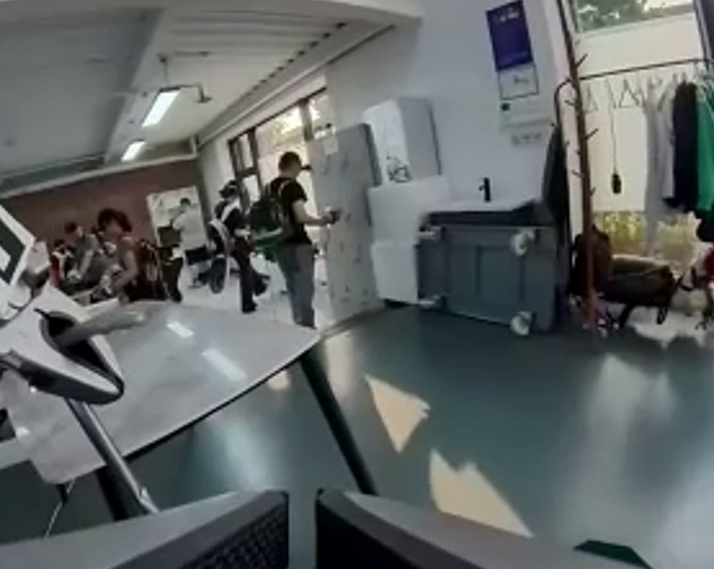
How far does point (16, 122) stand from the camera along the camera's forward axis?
9.745ft

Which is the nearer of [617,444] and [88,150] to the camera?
[617,444]

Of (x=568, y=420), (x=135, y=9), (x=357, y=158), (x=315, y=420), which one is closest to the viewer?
(x=568, y=420)

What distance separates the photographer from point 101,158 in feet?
15.227

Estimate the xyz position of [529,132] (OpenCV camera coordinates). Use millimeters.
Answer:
(1170, -1023, 2497)

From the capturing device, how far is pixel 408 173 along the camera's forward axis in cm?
299.8

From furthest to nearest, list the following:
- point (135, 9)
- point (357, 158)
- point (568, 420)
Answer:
point (357, 158) → point (135, 9) → point (568, 420)

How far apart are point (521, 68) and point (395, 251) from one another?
1601mm

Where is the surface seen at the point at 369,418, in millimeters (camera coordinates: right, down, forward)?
(66, 609, 1722)

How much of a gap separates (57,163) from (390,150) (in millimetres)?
4503

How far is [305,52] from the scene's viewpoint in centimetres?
375.3

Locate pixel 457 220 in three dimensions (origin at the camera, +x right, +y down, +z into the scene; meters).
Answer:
(0.701, -0.450, 2.710)

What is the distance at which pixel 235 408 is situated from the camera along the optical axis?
1.938 m

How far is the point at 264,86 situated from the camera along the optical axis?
4422 mm

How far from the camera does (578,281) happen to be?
94.44 inches

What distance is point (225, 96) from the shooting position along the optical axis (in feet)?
14.823

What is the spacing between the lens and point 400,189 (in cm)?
296.1

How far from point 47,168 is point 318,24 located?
13.087 feet

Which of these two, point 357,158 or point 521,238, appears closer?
point 521,238

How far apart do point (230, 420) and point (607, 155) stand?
2.631 metres

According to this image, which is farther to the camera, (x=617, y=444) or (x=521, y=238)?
(x=521, y=238)

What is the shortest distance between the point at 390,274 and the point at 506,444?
6.478 ft

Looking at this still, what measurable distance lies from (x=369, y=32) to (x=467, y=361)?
2838 mm
